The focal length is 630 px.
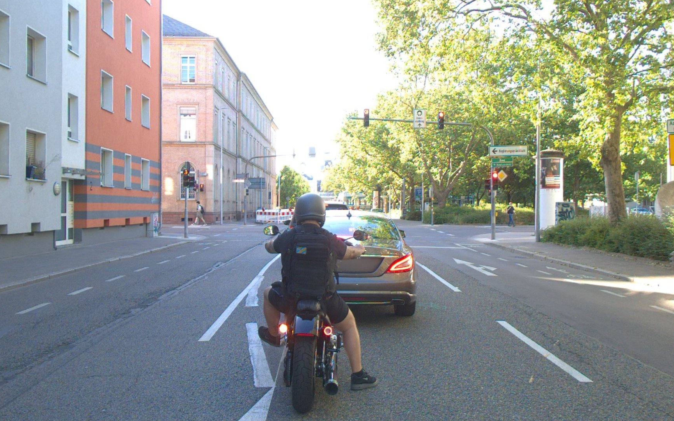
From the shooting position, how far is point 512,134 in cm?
4941

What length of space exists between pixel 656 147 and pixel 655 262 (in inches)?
247

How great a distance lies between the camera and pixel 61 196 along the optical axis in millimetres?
19691

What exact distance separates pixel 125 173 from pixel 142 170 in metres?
2.46

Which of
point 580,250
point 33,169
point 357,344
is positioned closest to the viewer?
point 357,344

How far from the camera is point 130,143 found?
2647 centimetres

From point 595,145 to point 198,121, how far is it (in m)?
33.5

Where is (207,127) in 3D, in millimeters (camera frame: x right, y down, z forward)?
(-9869, -6032, 48141)

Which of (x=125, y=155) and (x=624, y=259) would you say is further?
(x=125, y=155)

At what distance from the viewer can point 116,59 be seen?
24767 millimetres

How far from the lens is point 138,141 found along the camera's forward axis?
91.3 feet

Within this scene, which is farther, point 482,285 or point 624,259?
point 624,259

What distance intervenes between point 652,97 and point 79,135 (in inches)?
755

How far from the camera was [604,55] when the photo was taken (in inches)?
724

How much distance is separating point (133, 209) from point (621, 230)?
19074 millimetres

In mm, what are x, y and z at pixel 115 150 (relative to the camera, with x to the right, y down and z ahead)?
(-8682, -2242, 24728)

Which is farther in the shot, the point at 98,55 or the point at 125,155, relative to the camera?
the point at 125,155

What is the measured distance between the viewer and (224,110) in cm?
5349

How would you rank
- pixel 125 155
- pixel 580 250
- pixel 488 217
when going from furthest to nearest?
1. pixel 488 217
2. pixel 125 155
3. pixel 580 250

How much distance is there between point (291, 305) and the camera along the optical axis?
16.4 ft

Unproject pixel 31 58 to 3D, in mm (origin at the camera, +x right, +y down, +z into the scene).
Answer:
(-8997, -4270, 18565)

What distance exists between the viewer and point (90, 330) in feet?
26.6

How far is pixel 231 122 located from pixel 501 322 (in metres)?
51.0
